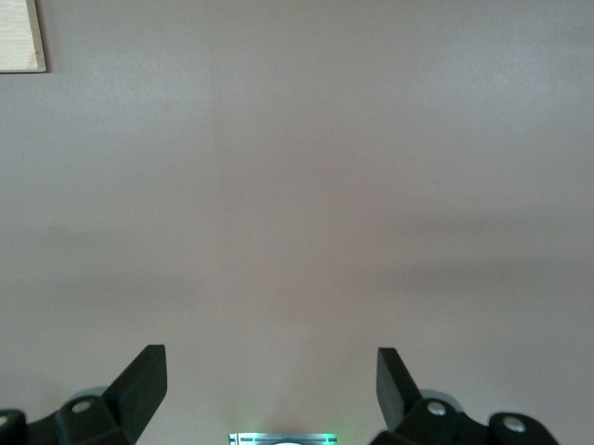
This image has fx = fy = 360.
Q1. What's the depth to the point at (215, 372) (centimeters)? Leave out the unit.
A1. 62.2

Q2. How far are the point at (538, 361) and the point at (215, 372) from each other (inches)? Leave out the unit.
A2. 21.6

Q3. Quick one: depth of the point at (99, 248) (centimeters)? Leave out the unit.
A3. 57.4

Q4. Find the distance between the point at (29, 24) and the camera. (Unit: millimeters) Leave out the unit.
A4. 490

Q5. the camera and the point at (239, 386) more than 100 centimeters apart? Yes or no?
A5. no

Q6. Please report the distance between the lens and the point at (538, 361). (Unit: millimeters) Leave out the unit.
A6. 597

